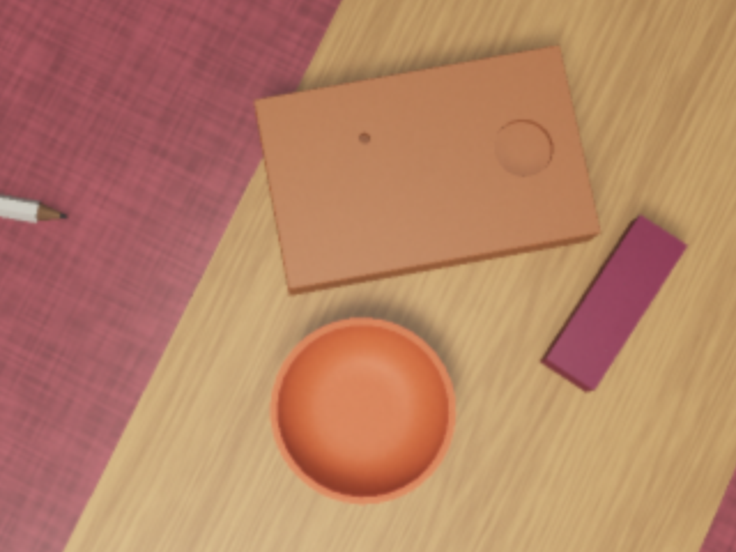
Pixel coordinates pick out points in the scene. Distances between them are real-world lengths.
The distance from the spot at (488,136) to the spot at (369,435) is 0.144 m.
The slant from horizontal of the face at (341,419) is 0 degrees.
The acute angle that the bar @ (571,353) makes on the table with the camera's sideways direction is 56 degrees.
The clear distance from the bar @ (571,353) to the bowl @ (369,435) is 0.045 m.
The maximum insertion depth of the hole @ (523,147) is 0.004 m.
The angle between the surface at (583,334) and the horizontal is 1 degree.
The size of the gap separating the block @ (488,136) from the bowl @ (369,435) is 0.018 m.
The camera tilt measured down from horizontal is 80 degrees.
